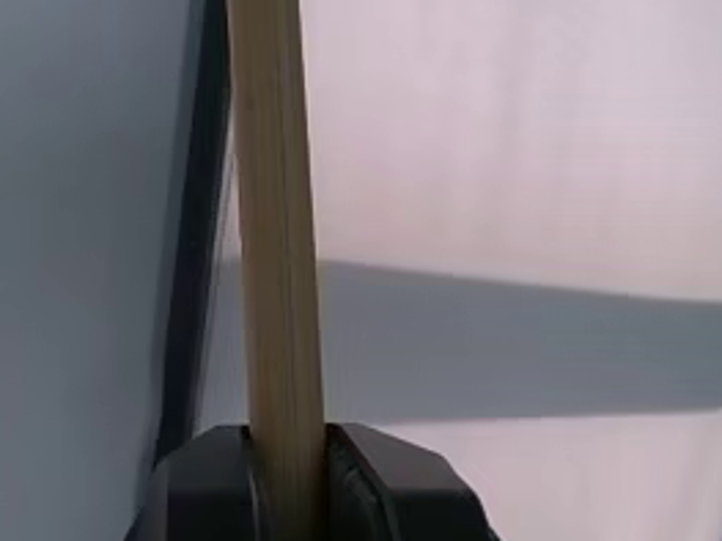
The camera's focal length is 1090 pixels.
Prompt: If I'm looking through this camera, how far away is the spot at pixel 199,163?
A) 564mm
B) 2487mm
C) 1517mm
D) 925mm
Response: D

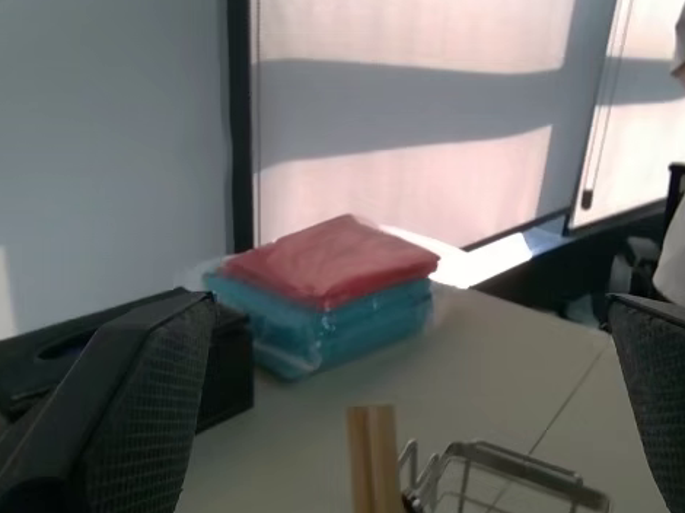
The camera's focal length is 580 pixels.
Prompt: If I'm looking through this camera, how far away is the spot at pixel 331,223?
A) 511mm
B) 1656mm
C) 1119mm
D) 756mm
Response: D

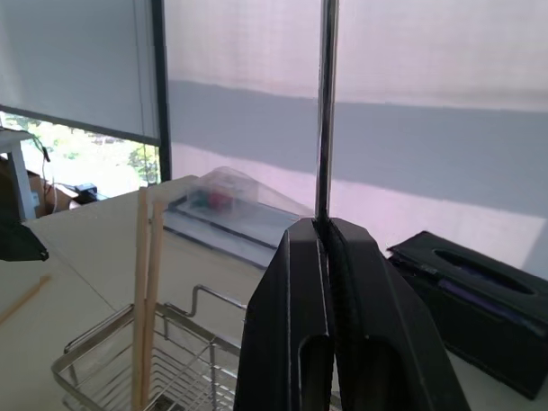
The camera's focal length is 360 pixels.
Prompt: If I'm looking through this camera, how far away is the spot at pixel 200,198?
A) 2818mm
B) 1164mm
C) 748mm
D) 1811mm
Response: C

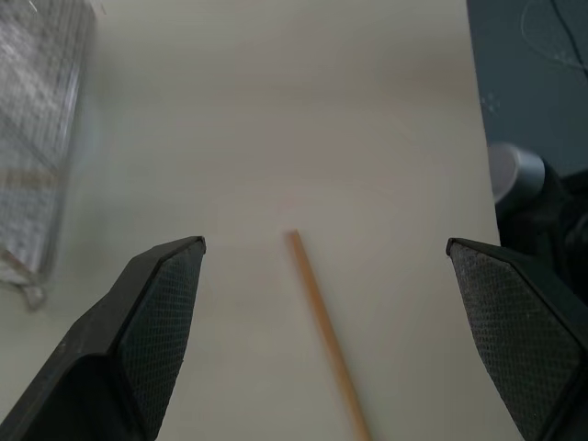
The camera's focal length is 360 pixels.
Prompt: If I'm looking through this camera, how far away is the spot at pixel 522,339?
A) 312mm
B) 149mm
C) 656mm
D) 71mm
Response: D

